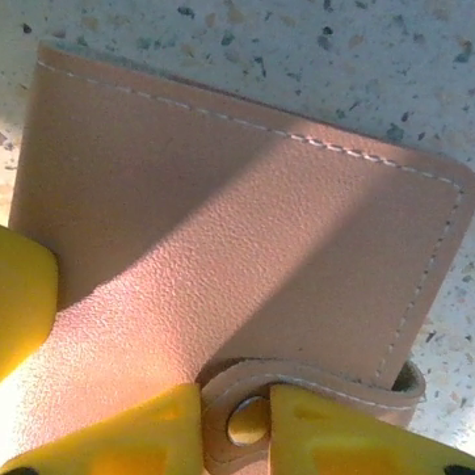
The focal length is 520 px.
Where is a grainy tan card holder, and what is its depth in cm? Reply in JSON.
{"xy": [247, 244], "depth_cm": 8.3}
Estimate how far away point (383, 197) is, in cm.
8.0
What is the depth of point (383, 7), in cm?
8.7
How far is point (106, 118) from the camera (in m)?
0.078
